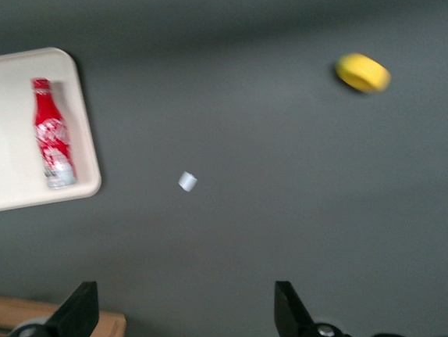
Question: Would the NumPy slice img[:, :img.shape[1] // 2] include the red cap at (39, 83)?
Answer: yes

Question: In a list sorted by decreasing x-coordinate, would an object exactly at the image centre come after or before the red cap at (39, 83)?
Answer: before

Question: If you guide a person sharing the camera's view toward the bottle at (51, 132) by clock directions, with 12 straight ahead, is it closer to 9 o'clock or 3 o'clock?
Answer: 9 o'clock

